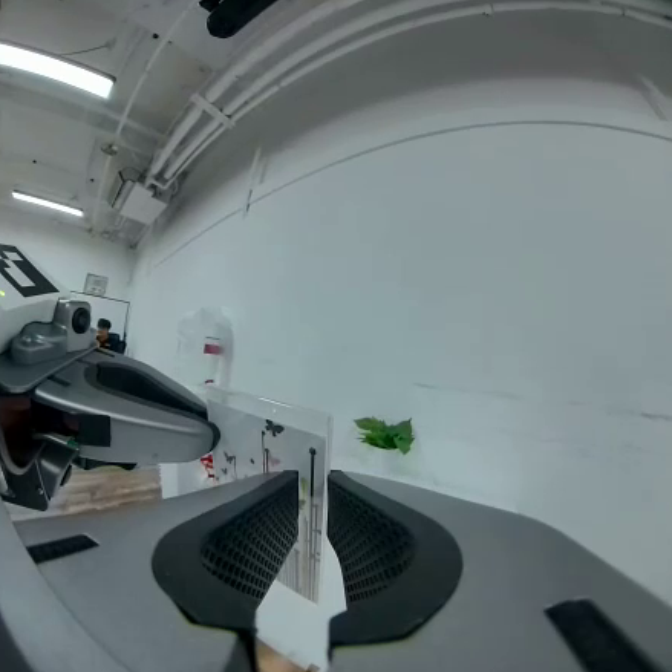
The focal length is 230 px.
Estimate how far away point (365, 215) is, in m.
0.89
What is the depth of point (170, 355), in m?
1.89
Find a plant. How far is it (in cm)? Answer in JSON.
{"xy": [383, 435], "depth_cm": 67.7}
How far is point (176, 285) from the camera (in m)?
2.01
